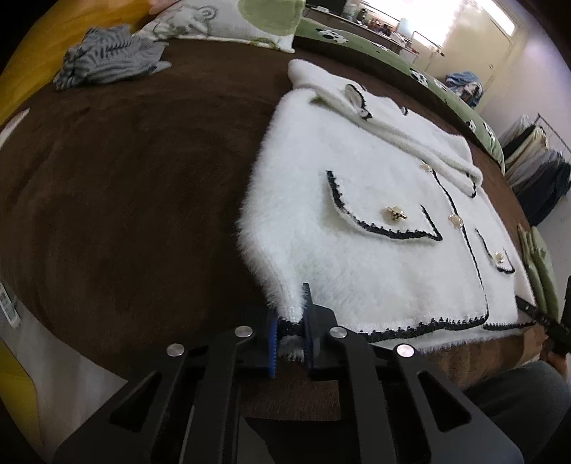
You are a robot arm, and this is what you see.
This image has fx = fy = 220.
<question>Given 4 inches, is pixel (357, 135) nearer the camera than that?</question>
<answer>no</answer>
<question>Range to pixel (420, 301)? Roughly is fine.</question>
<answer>5 inches</answer>
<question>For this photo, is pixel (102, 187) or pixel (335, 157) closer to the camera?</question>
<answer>pixel (102, 187)</answer>
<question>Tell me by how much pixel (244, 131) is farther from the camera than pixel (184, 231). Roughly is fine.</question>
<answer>3 inches</answer>
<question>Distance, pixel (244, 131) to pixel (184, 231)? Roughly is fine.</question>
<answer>5 inches</answer>
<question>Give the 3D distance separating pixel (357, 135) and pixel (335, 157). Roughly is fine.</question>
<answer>4 inches</answer>
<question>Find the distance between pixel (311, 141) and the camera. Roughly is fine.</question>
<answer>8 inches</answer>
